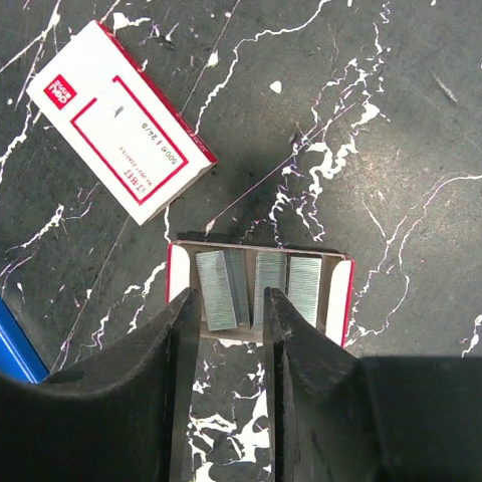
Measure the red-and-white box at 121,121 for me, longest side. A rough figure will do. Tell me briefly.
About 69mm, I think.
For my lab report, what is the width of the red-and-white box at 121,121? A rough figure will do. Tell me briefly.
40mm
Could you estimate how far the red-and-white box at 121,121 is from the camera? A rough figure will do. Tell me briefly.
The red-and-white box at 121,121 sits about 166mm away.
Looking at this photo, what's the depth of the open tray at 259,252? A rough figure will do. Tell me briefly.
Depth: 175mm.
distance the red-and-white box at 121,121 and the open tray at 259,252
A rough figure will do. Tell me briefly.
The distance is about 74mm.
